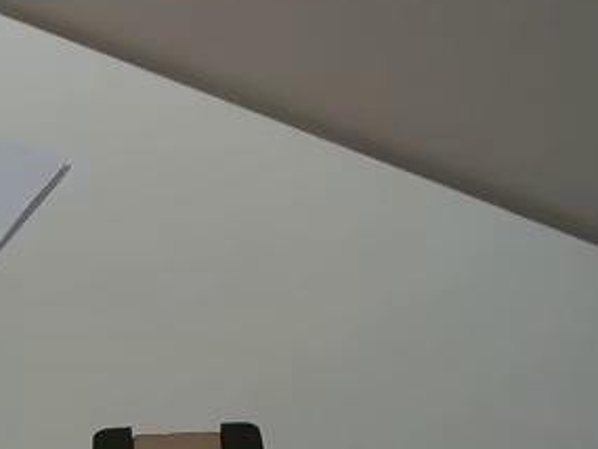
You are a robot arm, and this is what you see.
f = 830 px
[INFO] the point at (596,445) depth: 31.6 centimetres
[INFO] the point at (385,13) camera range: 36.1 centimetres
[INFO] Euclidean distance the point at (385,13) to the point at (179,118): 10.1 centimetres
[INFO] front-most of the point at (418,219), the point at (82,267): the point at (82,267)
